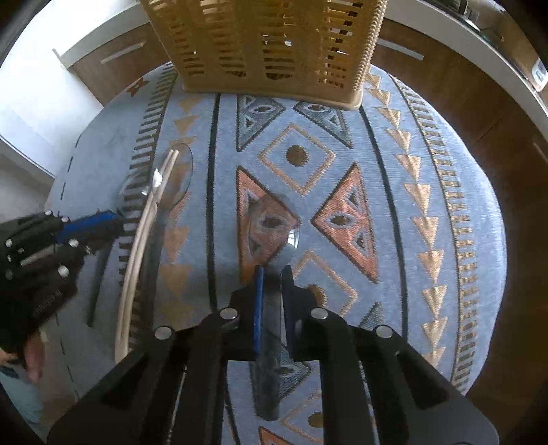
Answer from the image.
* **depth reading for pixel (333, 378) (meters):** 0.05
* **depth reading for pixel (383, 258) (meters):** 0.13
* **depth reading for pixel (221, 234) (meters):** 0.14
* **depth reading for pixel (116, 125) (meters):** 0.18
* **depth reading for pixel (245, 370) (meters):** 0.12
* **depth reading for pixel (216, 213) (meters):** 0.14
